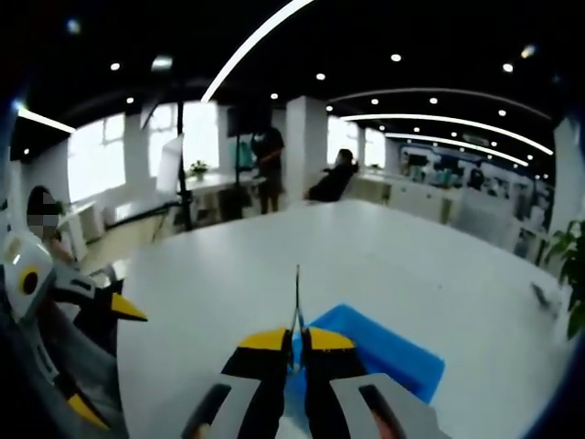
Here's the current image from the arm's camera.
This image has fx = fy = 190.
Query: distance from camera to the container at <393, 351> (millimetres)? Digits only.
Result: 181
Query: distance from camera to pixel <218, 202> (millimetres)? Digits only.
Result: 2590
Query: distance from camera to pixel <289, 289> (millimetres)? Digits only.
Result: 356
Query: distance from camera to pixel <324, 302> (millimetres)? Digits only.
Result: 322
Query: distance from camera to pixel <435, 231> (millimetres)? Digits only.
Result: 653
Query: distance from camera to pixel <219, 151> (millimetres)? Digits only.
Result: 3894
